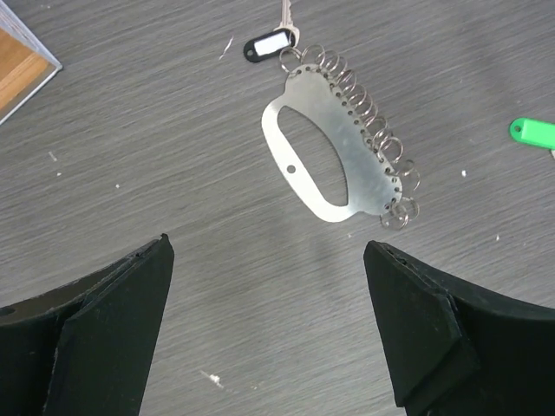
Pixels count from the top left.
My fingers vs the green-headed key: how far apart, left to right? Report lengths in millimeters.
225mm right

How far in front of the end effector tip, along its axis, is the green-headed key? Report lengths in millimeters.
157mm

